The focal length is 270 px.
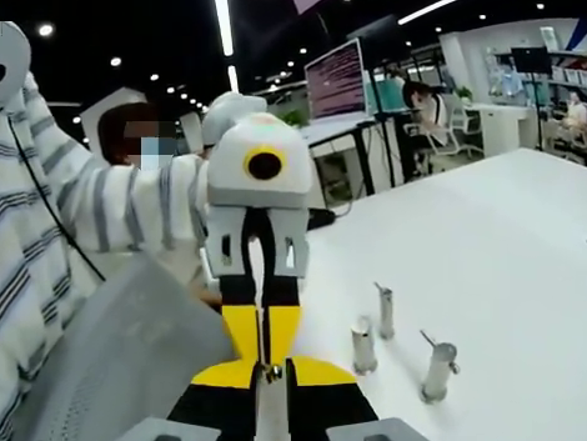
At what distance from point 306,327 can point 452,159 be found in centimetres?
313.8

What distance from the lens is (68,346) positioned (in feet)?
0.461

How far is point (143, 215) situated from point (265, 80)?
5513 mm

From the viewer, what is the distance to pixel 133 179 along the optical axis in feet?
0.915

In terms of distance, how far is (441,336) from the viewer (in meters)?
0.233

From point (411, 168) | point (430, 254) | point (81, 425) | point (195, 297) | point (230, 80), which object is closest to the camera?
point (81, 425)

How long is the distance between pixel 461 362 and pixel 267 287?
0.209 metres

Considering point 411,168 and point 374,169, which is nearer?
point 374,169

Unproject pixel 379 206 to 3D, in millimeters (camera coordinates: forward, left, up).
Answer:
(583, -196, 33)

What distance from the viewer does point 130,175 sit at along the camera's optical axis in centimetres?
28.1

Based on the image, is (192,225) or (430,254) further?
(430,254)

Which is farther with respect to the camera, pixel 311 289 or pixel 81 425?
pixel 311 289

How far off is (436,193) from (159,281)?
600 millimetres

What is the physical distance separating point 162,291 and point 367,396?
25.2 cm

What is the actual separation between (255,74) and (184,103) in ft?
5.216

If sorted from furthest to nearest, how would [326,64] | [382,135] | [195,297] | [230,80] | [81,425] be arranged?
1. [230,80]
2. [382,135]
3. [326,64]
4. [195,297]
5. [81,425]

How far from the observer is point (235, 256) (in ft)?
0.582

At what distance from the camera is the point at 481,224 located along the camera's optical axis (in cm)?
40.0

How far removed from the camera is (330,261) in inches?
16.91

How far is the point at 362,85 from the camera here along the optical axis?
25.74 inches

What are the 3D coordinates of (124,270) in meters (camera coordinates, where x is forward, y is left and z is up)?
(0.245, 0.185, -0.053)

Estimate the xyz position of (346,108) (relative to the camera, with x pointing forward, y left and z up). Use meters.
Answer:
(0.754, -0.168, 0.346)

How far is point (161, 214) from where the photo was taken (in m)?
0.287
